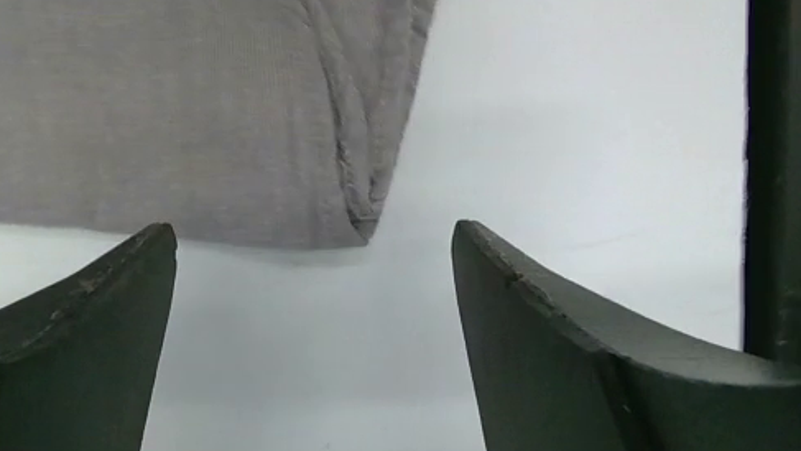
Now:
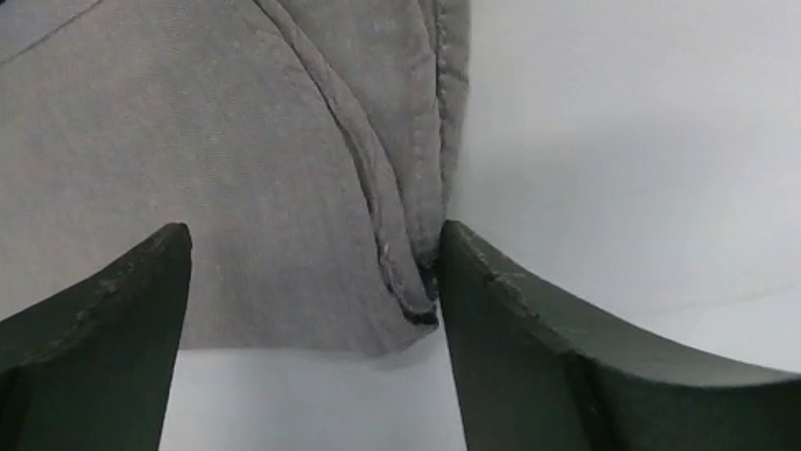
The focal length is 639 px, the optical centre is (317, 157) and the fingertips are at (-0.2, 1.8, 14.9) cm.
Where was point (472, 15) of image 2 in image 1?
out of view
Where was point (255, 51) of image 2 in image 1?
out of view
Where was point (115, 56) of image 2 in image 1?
out of view
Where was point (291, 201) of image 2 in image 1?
[257, 107]
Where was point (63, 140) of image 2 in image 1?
[43, 10]
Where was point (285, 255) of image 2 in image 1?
[241, 153]
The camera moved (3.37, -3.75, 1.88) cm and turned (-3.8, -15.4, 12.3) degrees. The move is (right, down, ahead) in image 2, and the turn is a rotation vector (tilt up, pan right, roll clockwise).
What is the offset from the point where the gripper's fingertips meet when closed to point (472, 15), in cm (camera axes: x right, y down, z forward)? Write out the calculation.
Match in image 1: out of view, so can't triangulate
Depth by eye ≈ 13.7 cm
Right of the camera = (x − centre x) × depth ÷ focal length = (472 − 317) × 13.7 ÷ 639 = 3.3 cm
Down from the camera = (y − centre y) × depth ÷ focal length = (15 − 157) × 13.7 ÷ 639 = -3.0 cm
Offset = (right, down, depth) − fingertips = (3.3, -3.0, 13.7) − (-0.2, 1.8, 14.9) = (3.5, -4.8, -1.2) cm
Between the fingers? no
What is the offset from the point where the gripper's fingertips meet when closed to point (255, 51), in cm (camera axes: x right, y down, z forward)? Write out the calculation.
Match in image 1: out of view, so can't triangulate
Depth by eye ≈ 15.3 cm
Right of the camera = (x − centre x) × depth ÷ focal length = (255 − 317) × 15.3 ÷ 639 = -1.5 cm
Down from the camera = (y − centre y) × depth ÷ focal length = (51 − 157) × 15.3 ÷ 639 = -2.5 cm
Offset = (right, down, depth) − fingertips = (-1.5, -2.5, 15.3) − (-0.2, 1.8, 14.9) = (-1.3, -4.3, 0.4) cm
Between the fingers? no
